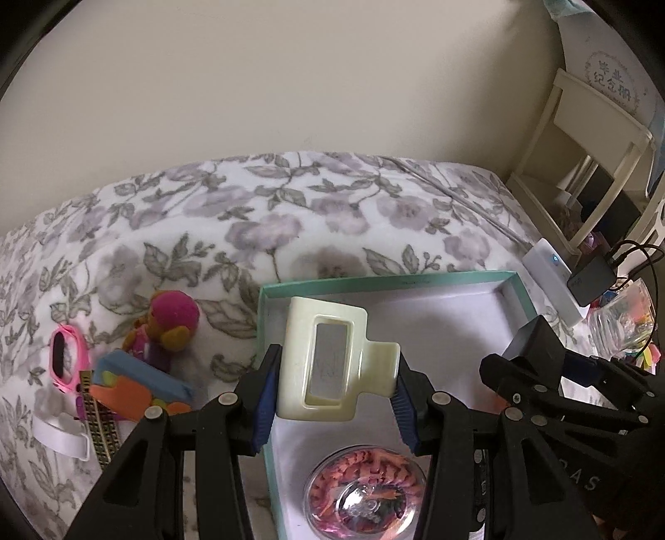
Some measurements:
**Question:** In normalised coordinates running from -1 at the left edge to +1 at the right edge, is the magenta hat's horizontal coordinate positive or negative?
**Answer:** negative

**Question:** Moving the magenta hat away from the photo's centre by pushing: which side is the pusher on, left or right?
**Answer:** right

